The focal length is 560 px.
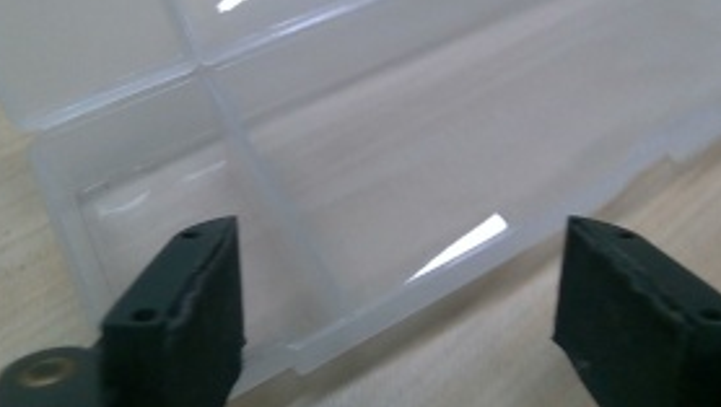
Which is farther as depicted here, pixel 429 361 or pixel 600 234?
pixel 429 361

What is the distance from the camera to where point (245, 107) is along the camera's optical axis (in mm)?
153

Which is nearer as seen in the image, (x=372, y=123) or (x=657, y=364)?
(x=657, y=364)

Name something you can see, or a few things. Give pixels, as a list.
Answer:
- open clear plastic box [421,130]

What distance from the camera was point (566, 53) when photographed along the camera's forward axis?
6.52 inches

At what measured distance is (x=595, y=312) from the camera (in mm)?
85

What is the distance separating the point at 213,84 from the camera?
15.7 centimetres

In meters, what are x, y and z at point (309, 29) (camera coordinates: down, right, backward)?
(-0.051, -0.015, -0.168)

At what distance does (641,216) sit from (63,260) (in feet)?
0.451

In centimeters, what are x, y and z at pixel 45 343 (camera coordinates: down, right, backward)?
(3.0, -6.8, -11.8)

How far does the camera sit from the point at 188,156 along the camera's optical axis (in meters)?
0.144

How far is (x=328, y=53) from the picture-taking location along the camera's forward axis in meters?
0.164

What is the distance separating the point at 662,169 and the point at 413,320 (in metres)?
0.077

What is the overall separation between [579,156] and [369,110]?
0.183 ft

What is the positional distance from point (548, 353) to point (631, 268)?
46 millimetres

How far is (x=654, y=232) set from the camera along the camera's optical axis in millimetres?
135

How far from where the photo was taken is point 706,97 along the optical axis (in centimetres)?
15.8

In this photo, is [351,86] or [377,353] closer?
[377,353]
